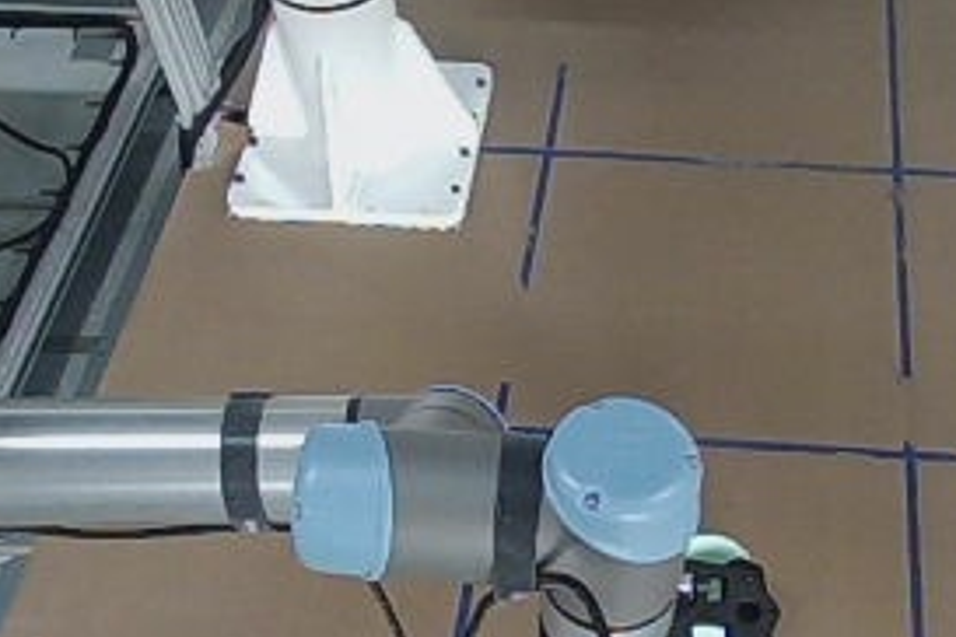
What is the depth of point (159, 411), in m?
0.73
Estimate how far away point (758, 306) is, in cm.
134.8
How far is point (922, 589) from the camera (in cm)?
115.2
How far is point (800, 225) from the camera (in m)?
1.41
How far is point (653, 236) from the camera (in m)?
1.41
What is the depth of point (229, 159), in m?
1.46
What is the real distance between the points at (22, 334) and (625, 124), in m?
1.35
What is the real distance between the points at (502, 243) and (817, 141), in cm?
39.1
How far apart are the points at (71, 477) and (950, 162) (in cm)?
106.2
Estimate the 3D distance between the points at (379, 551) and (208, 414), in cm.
18.6
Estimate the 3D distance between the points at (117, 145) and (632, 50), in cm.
144.9
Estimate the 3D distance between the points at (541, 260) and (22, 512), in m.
0.74
